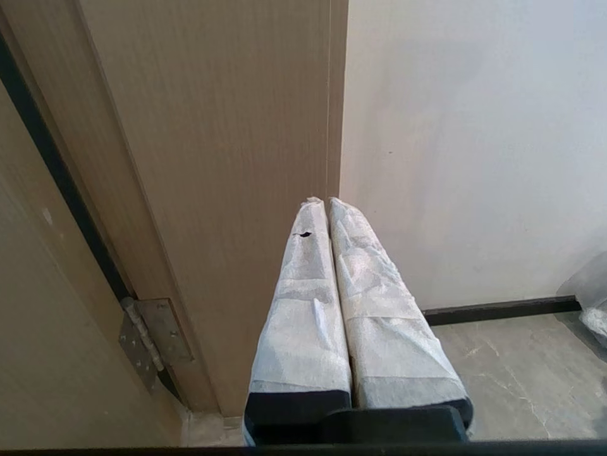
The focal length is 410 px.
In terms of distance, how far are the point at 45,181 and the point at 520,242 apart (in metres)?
0.74

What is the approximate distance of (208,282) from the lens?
1.598ft

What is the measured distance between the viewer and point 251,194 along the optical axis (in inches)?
16.21

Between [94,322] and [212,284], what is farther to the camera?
[212,284]

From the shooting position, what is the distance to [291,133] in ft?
1.22

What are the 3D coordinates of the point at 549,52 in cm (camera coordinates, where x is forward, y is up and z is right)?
(52.0, 21.6, 30.3)

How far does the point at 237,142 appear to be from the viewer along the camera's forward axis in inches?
14.68

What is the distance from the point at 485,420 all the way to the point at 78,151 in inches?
30.13

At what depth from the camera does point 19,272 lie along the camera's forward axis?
339 millimetres

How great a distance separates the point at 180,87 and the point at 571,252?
2.542 feet

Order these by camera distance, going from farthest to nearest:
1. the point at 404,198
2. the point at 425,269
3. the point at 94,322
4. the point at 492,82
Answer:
the point at 425,269 > the point at 404,198 > the point at 492,82 > the point at 94,322

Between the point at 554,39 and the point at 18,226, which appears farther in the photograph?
the point at 554,39

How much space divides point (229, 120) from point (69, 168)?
0.17 metres

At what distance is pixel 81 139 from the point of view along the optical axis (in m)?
0.37

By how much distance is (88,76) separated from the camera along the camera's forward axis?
0.34 m

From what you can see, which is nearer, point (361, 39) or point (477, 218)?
point (361, 39)

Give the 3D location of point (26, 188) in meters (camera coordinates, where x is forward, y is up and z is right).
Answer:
(0.340, 0.033, -0.234)

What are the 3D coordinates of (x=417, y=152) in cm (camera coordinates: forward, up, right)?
(59.7, 10.6, 16.1)

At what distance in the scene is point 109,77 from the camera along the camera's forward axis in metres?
0.33

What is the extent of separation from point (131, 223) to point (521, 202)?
1.963ft

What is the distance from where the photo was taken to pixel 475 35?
49.5 cm

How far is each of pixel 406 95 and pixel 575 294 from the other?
2.050 ft

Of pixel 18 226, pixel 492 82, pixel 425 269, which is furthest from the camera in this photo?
pixel 425 269
